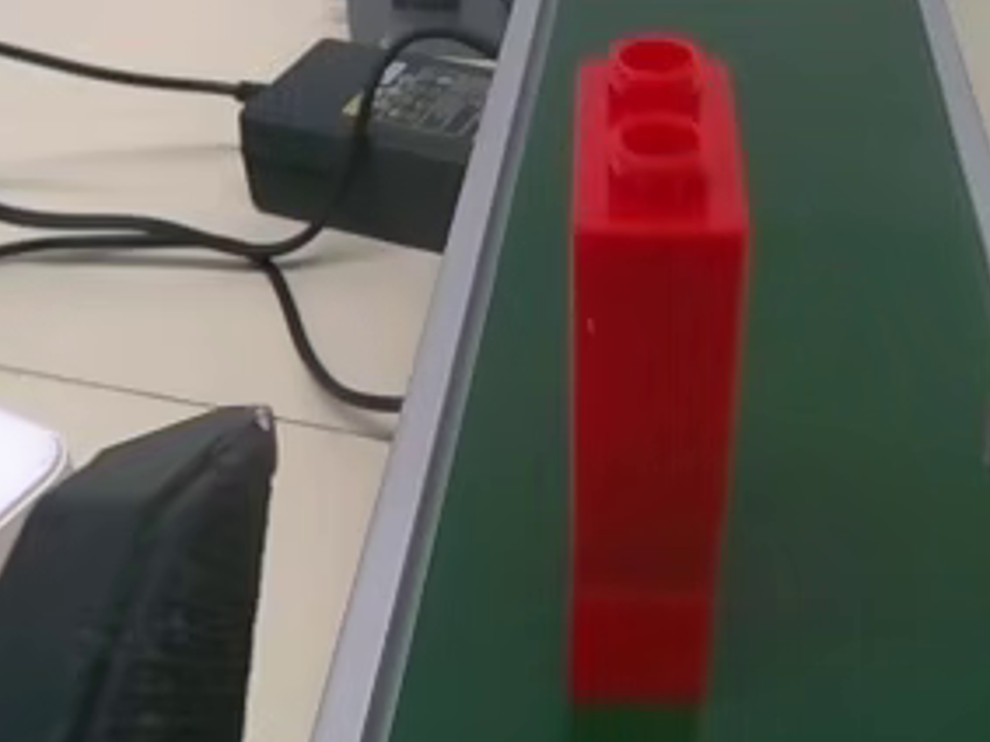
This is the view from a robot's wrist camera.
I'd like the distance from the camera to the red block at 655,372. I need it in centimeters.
13.2
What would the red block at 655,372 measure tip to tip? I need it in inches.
3.0
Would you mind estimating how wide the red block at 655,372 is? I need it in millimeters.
16
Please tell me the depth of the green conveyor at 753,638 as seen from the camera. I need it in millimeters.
168
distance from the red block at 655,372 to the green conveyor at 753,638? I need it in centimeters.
5.1
